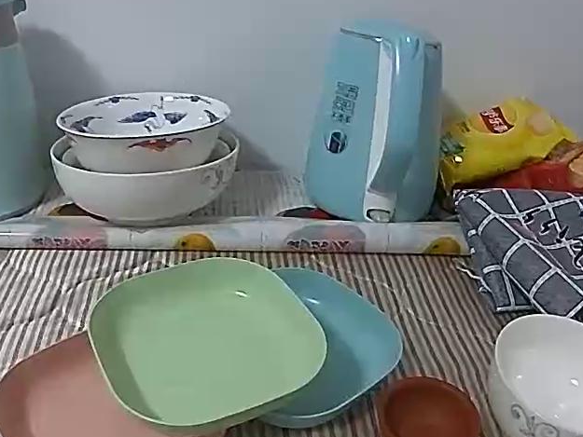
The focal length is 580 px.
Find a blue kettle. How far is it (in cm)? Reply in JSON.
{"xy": [374, 122], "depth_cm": 53.7}
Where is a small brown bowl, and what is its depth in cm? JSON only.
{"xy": [430, 420], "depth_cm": 38.9}
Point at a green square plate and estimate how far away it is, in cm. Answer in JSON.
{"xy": [208, 341], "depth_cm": 40.0}
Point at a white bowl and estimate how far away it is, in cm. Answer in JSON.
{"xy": [567, 388], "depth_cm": 40.2}
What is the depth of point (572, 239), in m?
0.533
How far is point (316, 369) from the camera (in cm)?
35.2
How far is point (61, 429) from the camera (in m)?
0.365
